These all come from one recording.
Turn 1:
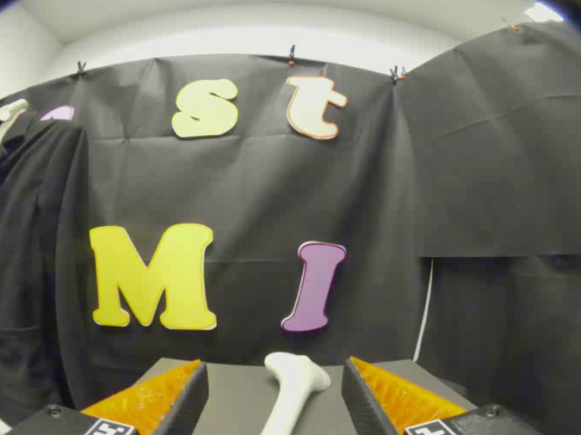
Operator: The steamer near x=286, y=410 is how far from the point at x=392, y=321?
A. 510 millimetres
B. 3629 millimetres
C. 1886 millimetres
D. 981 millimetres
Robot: A.
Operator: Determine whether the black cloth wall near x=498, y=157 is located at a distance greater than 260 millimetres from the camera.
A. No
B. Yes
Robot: B.
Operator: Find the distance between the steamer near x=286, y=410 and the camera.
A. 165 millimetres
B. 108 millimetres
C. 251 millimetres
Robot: C.
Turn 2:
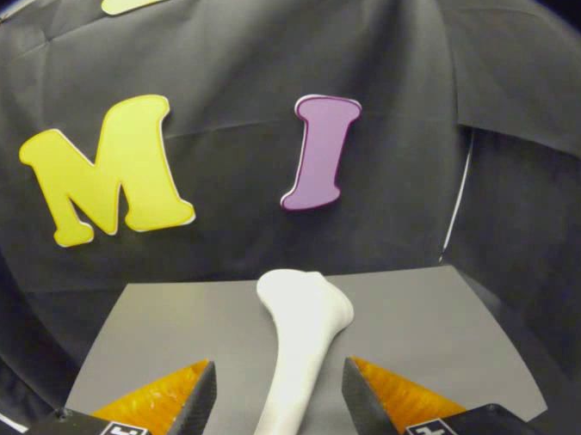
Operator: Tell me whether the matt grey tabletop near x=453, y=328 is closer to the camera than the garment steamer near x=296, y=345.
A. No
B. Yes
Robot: A.
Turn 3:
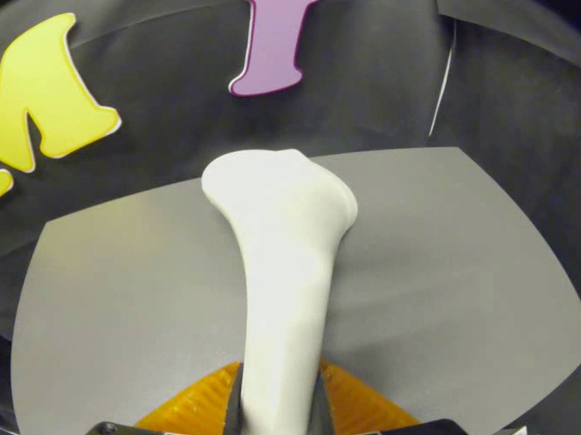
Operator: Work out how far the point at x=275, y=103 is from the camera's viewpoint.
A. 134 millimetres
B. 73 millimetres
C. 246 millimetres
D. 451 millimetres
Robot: D.
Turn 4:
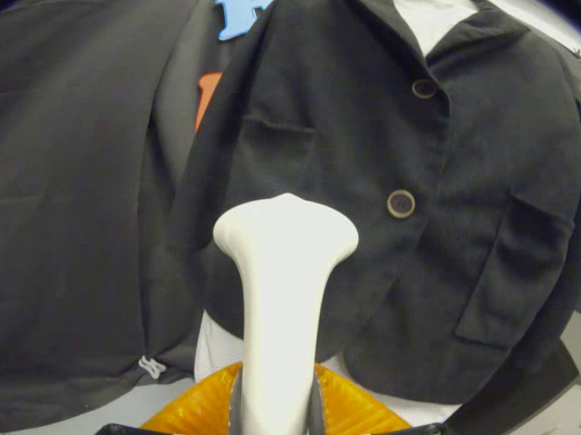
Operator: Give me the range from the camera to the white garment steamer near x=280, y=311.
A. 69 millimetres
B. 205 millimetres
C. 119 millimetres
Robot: C.
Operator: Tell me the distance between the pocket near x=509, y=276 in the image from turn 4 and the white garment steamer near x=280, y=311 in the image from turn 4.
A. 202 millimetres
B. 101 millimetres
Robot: A.
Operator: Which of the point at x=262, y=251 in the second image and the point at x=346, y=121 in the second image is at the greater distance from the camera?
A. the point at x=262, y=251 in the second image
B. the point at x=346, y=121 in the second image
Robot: A.
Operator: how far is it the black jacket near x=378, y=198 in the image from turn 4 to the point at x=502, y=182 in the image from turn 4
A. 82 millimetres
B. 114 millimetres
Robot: B.
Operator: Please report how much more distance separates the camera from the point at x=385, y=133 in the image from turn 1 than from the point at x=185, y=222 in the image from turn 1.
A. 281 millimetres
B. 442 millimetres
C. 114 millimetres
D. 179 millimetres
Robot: C.
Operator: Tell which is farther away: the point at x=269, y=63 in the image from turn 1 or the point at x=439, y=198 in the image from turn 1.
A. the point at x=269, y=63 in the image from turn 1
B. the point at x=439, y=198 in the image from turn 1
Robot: A.
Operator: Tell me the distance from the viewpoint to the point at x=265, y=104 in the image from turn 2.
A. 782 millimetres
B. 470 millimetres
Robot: B.
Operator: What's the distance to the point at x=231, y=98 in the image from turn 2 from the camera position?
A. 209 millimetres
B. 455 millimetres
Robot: B.
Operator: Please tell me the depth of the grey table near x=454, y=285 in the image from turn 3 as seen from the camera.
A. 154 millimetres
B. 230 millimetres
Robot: A.
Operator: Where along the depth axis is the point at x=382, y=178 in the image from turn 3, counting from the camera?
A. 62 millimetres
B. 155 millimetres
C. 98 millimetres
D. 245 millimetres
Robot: D.
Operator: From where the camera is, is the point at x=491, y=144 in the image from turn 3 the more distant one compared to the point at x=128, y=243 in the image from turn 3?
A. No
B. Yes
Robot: B.
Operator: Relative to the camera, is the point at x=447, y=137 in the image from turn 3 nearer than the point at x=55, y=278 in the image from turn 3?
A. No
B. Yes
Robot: A.
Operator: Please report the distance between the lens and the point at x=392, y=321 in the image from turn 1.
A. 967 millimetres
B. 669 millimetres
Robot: B.
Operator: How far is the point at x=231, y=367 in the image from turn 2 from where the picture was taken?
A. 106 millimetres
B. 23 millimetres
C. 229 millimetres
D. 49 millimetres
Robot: C.
